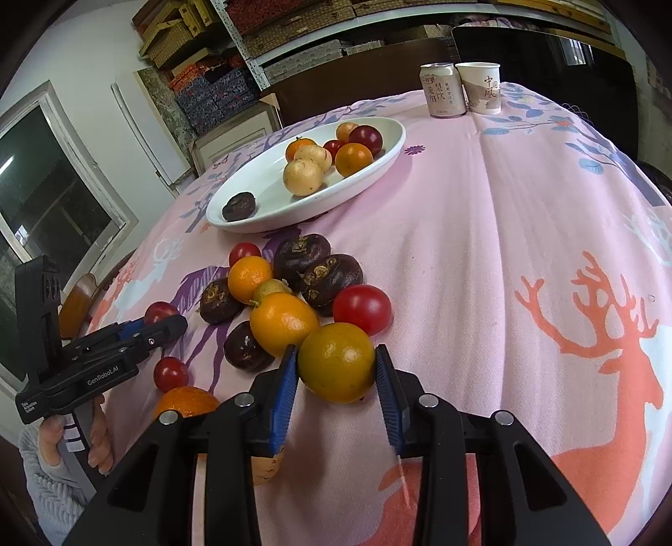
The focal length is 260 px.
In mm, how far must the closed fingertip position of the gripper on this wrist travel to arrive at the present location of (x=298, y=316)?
30

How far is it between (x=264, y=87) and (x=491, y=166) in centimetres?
128.4

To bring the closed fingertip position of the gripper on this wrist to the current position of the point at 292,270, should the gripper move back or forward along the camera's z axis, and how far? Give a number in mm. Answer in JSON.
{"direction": "forward", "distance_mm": 47}

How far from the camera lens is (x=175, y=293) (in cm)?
26.0

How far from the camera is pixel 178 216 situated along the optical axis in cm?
44.2

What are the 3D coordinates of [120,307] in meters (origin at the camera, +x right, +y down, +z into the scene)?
(-0.336, 0.032, 0.297)

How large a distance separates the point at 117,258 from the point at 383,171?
139.1 centimetres

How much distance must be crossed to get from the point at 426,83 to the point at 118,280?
64.4 cm

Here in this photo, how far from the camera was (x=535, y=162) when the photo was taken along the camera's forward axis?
171 millimetres

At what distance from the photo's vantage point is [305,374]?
109 mm

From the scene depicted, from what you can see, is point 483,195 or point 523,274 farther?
point 483,195

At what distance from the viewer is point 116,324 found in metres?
0.191

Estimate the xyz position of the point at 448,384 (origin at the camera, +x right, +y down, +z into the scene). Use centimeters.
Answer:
(5.2, 4.6, 10.7)

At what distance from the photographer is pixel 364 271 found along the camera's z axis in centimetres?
17.7

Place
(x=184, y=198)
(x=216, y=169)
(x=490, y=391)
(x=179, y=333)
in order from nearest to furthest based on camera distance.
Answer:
(x=490, y=391), (x=179, y=333), (x=184, y=198), (x=216, y=169)

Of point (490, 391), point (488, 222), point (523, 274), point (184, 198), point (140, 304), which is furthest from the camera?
point (184, 198)

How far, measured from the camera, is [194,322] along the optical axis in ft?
0.701

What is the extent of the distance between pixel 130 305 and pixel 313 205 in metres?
0.312

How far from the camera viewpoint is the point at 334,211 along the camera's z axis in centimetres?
23.4

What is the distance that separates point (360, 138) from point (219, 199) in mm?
198

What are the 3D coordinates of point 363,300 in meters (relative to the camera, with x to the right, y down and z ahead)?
(0.014, 0.007, 0.132)

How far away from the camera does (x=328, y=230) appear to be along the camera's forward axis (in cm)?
21.9

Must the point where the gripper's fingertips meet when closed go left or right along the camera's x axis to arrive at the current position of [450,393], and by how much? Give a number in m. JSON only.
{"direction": "right", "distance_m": 0.051}

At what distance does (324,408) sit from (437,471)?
0.287 ft

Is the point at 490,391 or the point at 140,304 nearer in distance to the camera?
the point at 490,391

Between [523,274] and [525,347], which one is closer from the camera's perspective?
[525,347]

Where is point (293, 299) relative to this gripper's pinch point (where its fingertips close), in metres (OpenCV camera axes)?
(-0.025, -0.030, 0.011)
